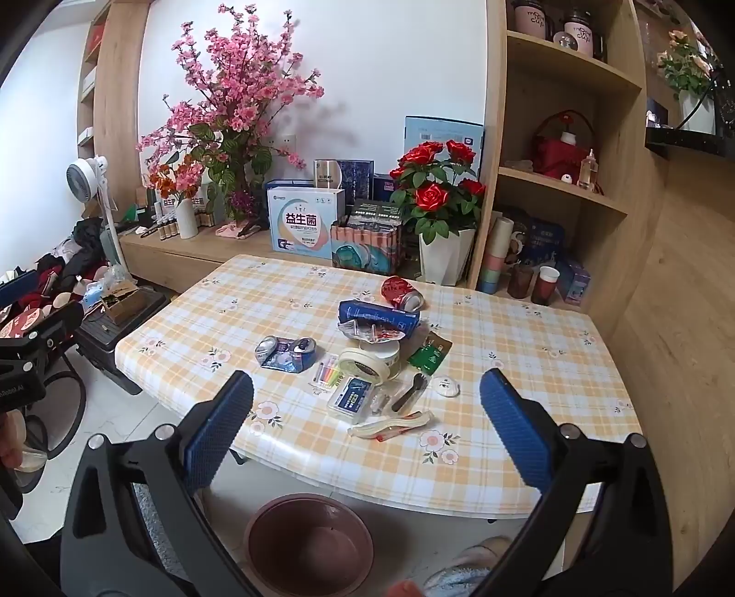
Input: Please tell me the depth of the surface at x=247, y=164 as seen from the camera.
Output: 1148 millimetres
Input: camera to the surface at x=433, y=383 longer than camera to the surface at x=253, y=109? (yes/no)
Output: No
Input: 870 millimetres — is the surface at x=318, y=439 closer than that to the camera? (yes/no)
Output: Yes
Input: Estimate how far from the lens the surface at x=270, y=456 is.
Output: 362 millimetres
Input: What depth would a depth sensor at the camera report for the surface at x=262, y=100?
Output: 843 millimetres
